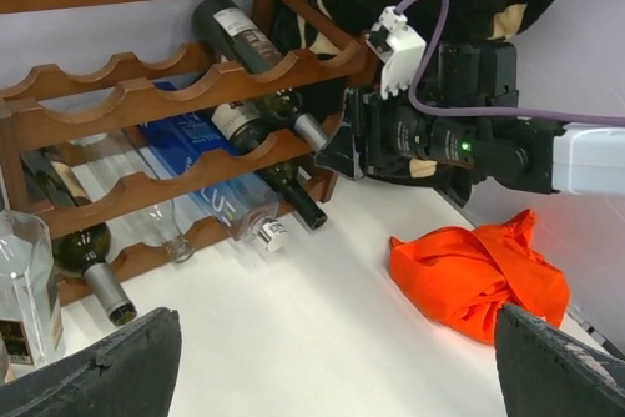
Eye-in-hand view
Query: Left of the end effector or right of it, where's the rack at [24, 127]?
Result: left
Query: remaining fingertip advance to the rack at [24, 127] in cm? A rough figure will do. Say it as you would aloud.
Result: twenty-six centimetres
